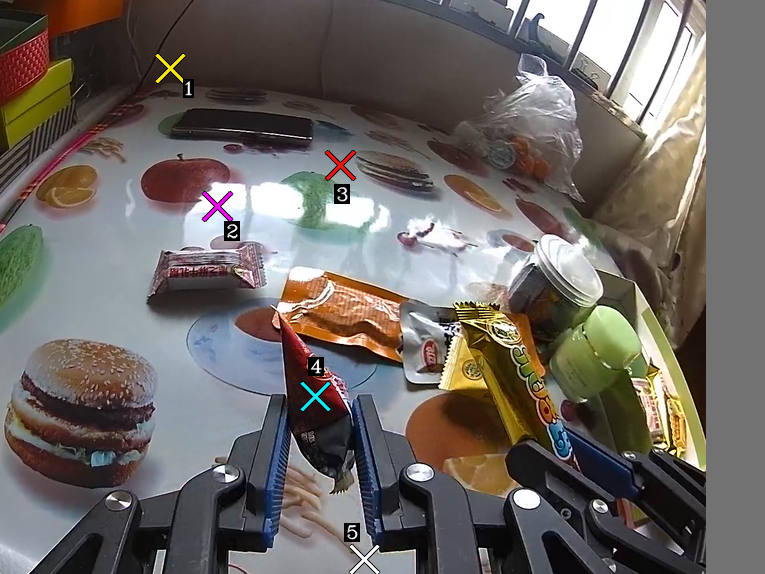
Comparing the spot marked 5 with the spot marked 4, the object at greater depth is the spot marked 5.
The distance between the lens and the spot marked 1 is 44.6 centimeters.
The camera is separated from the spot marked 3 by 36.0 centimeters.
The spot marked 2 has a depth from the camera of 26.4 centimeters.
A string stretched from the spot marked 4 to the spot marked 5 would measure 9.6 centimeters.
